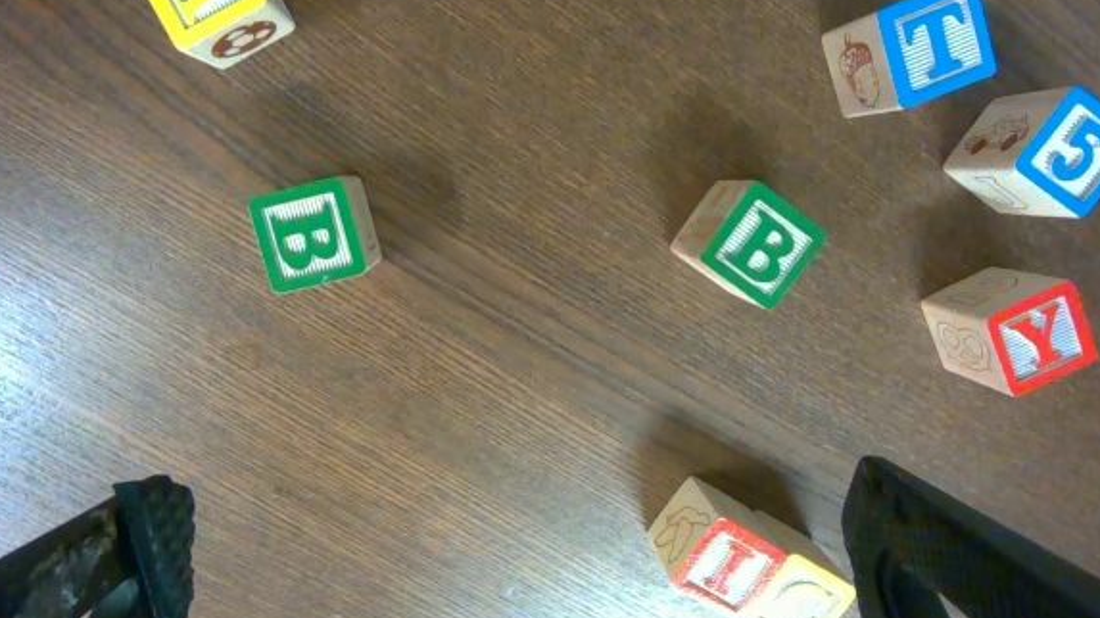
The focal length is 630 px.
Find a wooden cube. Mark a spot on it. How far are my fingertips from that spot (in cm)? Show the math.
Where the fingertips would meet: pixel (493, 507), depth ≈ 9.5 cm
Wooden cube: pixel (1004, 317), depth ≈ 19.9 cm
Ahead = object depth - fingertip depth = 19.9 - 9.5 = 10.4 cm
Right of the fingertips ≈ 16.4 cm
Down from the fingertips ≈ -2.4 cm
Straight-line distance = √(ahead² + right² + down²) = √(10.4² + 16.4² + (-2.4)²) = 19.6 cm
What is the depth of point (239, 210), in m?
0.215
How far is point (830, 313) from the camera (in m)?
0.228
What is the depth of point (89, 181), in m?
0.212
